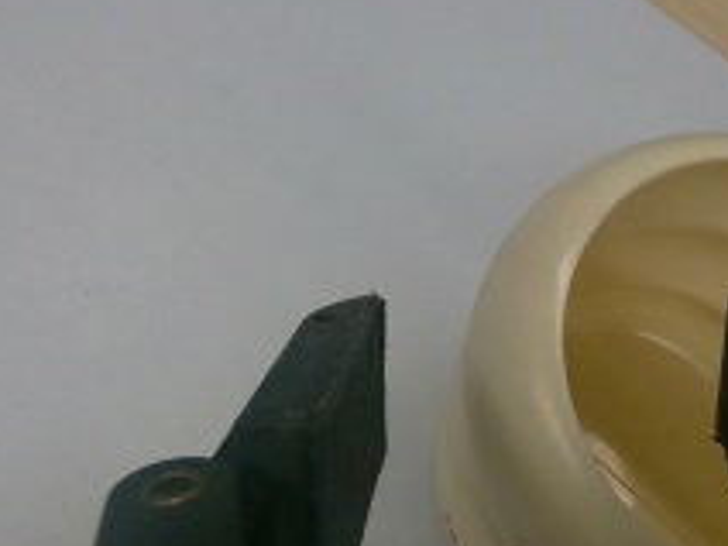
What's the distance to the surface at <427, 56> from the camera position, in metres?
It's about 0.266 metres away.
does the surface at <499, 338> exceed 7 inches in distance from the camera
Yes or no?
No.
